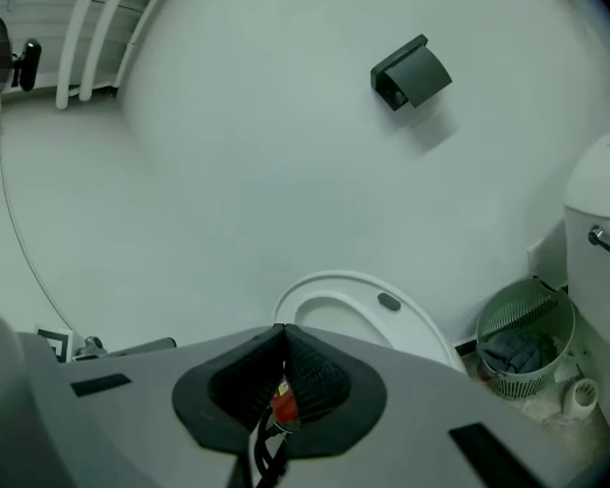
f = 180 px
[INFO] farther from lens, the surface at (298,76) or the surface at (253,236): the surface at (253,236)
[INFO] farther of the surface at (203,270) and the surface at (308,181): the surface at (203,270)
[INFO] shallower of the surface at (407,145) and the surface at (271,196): the surface at (407,145)
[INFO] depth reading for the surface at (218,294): 83.4 centimetres
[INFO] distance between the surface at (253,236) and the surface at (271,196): 20.3 centimetres
